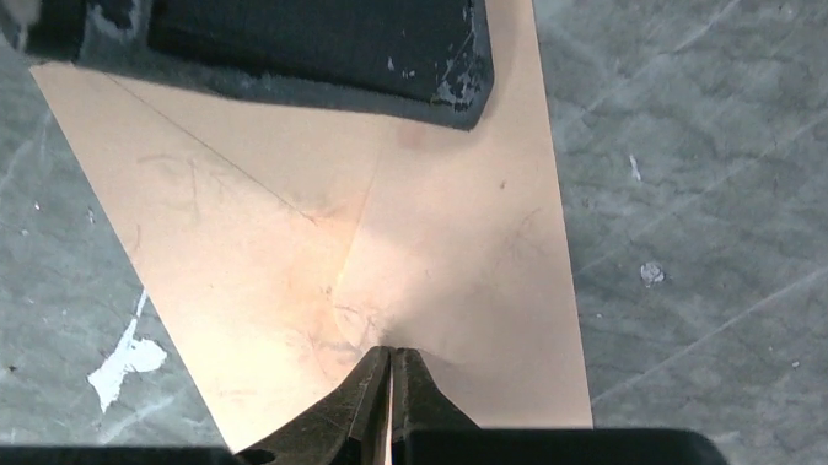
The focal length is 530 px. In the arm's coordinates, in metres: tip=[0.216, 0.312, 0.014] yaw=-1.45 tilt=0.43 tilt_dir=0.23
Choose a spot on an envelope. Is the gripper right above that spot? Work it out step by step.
Envelope: pixel (329, 232)
Where the gripper would land: (394, 349)
Offset right in the image ≈ -0.016 m
Offset up in the image ≈ 0.036 m
Image right, in the arm's axes = (cos(yaw), sin(yaw)) = (cos(-1.45), sin(-1.45)) = (0.121, -0.993)
Image up, in the arm's axes = (-sin(yaw), cos(yaw)) = (0.993, 0.121)
Move = offset right × image right + offset up × image up = -0.016 × (0.121, -0.993) + 0.036 × (0.993, 0.121) = (0.034, 0.020) m
New position = tip + move = (0.216, 0.312) + (0.034, 0.020) = (0.250, 0.332) m
Distance to move = √(0.034² + 0.020²) = 0.039 m
Lined up (within 0.02 m)? 0.039 ≥ 0.02, so no
